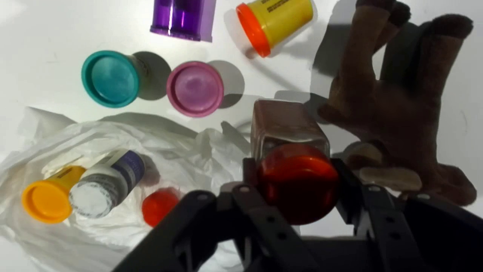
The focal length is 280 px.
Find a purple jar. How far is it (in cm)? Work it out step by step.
Pixel: (176, 17)
Endpoints: (153, 16), (201, 20)
Size in pixels = √((201 - 153)² + (20 - 16)²) = 48 px
Physical size ≈ 4.2 cm
Depth = focal length × physical size / size in pixels = 280 × 4.2 / 48 = 24.5 cm
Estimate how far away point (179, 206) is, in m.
0.112
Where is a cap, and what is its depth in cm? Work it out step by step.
Pixel: (195, 90)
Endpoints: (166, 89), (223, 89)
Size in pixels = 223 - 166 = 57 px
Physical size ≈ 5.0 cm
Depth = focal length × physical size / size in pixels = 280 × 5.0 / 57 = 24.6 cm
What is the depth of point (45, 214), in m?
0.300
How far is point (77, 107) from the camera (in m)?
0.312
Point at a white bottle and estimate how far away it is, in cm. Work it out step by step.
Pixel: (109, 180)
Endpoints: (90, 167), (124, 198)
Size in pixels = √((124 - 90)² + (198 - 167)²) = 46 px
Physical size ≈ 4.4 cm
Depth = focal length × physical size / size in pixels = 280 × 4.4 / 46 = 26.8 cm
